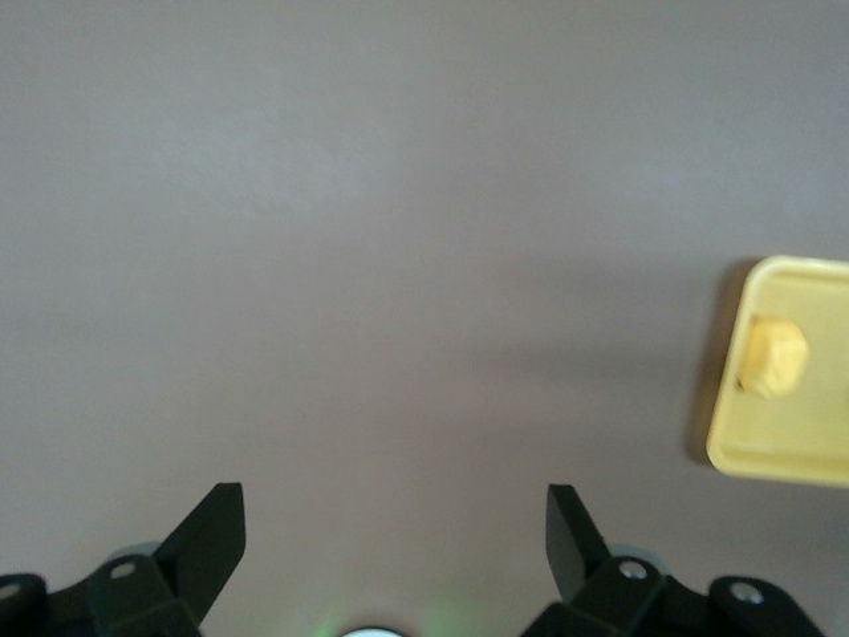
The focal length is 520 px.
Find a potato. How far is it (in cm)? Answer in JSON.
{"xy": [772, 358], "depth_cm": 58.4}
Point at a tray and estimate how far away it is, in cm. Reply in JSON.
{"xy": [780, 459], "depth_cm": 62.9}
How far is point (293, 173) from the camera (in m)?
0.582
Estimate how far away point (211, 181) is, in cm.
58.6
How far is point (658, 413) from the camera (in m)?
0.627
